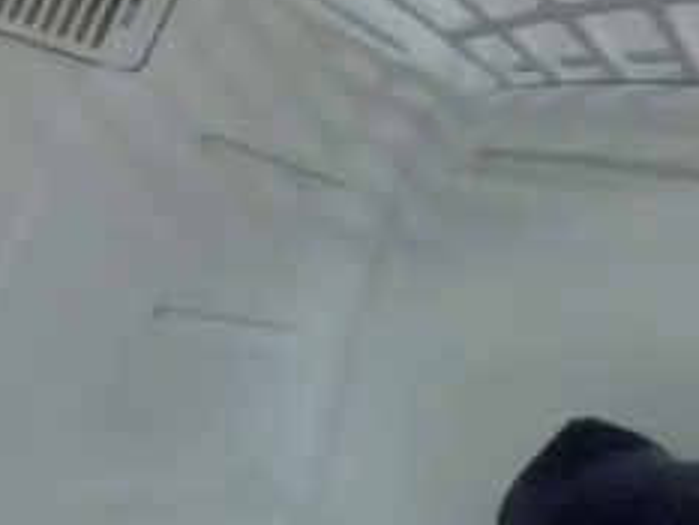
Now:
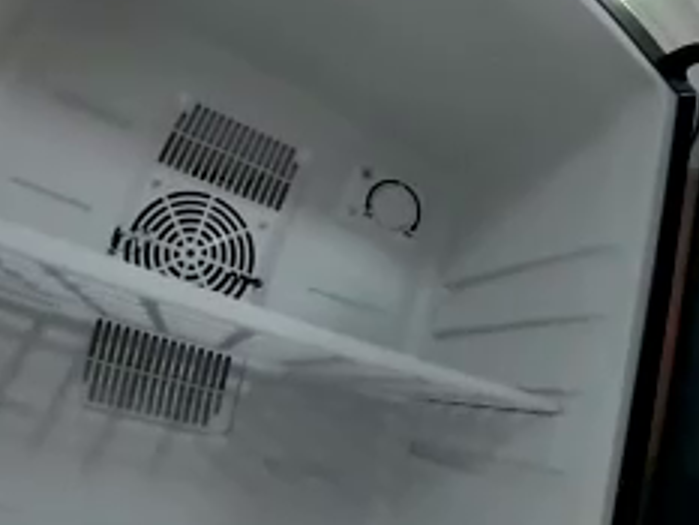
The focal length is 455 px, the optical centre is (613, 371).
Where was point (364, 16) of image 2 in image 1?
out of view
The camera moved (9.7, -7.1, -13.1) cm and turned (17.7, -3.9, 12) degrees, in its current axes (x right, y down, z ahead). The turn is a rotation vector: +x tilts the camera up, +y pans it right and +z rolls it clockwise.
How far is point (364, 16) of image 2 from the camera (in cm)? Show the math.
Match in image 1: out of view, so can't triangulate
Estimated depth ≈ 19.7 cm
